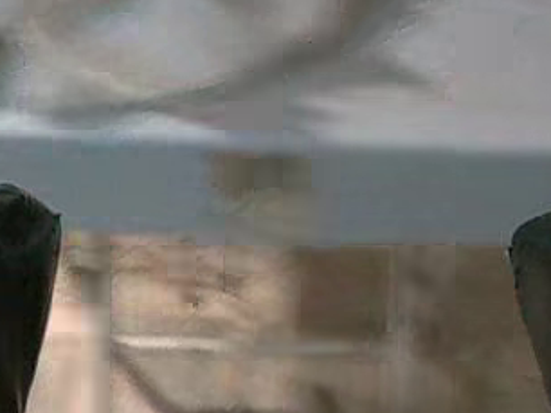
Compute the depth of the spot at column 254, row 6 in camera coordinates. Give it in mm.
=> 239
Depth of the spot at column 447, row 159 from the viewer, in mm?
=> 221
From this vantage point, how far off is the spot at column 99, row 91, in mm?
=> 228
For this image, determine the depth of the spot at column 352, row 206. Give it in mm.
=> 231
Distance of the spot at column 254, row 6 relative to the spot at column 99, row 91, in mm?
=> 58
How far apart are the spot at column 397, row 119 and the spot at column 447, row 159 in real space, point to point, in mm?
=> 21
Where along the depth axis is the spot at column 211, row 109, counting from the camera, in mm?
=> 231
